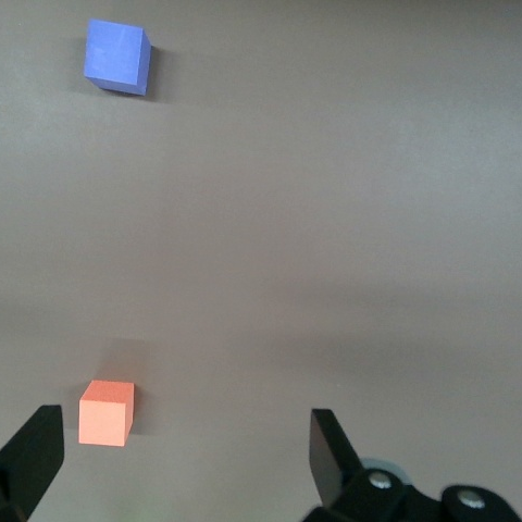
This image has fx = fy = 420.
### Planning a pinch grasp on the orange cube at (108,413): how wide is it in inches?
Approximately 2.8 in.

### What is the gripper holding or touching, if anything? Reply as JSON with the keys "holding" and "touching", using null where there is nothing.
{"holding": null, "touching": null}

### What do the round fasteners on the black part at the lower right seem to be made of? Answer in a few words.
Shiny, silvery metal

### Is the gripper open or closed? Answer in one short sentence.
The gripper is open.

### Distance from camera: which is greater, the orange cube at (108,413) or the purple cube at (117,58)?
The orange cube.

